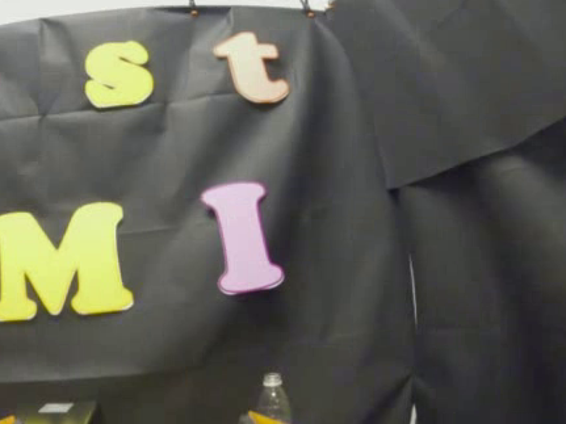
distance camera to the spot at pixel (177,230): 1008 mm
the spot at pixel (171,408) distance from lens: 864 mm
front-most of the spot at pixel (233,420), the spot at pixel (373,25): the spot at pixel (233,420)
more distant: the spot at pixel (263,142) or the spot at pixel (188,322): the spot at pixel (263,142)
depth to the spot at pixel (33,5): 1120 mm
